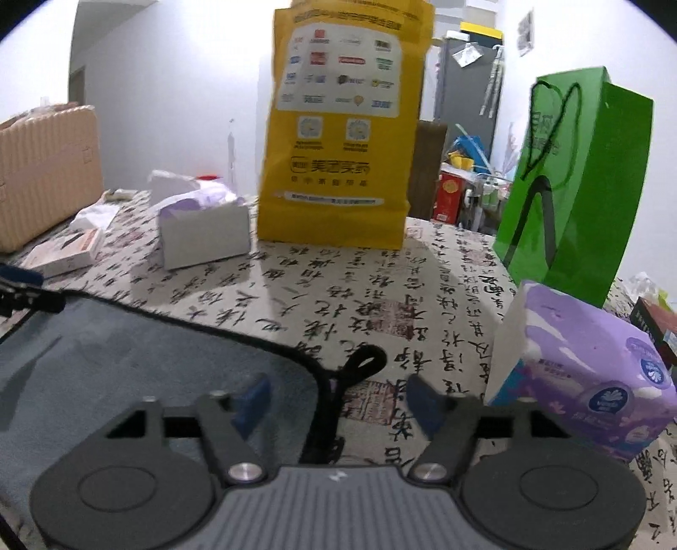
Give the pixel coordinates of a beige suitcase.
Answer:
[46,173]

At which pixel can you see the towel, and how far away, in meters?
(127, 359), 0.176 meters

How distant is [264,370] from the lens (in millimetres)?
185

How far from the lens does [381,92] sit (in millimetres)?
245

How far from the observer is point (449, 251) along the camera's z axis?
38.8 cm

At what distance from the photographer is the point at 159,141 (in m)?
2.449

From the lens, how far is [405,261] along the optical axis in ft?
1.133

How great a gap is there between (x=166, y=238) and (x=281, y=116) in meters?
0.165

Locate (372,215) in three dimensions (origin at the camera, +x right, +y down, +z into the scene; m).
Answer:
(0.035, -0.098, 0.336)

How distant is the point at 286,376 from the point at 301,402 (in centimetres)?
2.2

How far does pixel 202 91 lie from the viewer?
2131 millimetres

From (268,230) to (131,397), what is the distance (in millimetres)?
248

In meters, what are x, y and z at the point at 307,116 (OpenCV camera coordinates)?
(-0.031, -0.178, 0.257)

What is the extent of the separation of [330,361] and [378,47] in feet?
0.916

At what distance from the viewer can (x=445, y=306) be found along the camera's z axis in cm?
27.7

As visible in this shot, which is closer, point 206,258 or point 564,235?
point 564,235

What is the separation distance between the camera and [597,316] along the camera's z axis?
0.163m

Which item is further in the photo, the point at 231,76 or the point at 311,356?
the point at 231,76
